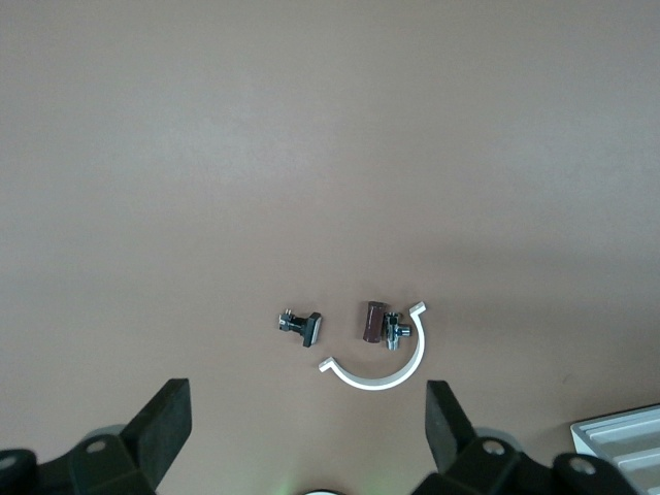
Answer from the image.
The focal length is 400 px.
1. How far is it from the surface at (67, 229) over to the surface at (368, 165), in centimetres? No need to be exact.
50
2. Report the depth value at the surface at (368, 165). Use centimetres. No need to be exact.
62
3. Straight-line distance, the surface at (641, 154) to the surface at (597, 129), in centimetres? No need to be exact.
8
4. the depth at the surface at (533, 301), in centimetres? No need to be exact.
63
